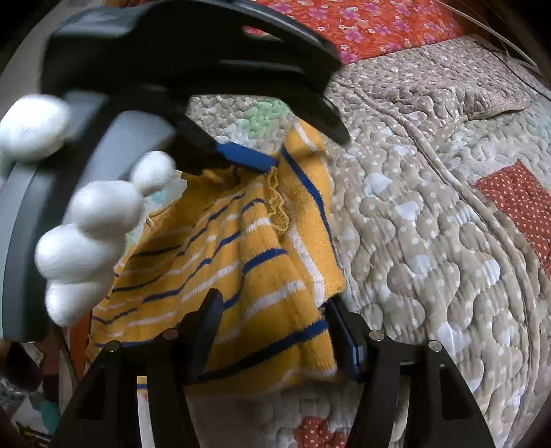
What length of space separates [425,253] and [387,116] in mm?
126

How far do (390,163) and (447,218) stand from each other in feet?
0.181

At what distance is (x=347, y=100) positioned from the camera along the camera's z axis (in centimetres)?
19.2

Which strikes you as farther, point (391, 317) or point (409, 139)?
point (409, 139)

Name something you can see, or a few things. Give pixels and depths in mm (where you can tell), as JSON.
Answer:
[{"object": "beige quilt", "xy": [429, 224], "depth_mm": 92}, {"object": "orange floral cloth", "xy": [361, 24]}]

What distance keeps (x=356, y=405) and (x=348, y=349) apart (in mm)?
50

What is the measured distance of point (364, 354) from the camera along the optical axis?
0.217 feet

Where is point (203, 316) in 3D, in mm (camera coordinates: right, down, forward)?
(-32, 38, 88)

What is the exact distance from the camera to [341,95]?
0.206 metres

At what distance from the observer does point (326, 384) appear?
0.094 meters

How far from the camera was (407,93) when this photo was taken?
0.476 feet

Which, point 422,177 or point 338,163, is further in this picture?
point 338,163

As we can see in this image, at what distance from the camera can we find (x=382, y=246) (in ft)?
0.349

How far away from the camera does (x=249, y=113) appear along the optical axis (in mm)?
338

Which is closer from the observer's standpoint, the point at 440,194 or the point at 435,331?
the point at 435,331

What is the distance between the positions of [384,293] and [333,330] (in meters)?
0.034

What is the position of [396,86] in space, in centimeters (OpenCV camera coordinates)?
(13.6, -16.0, 15.8)

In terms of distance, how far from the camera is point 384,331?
0.086 metres
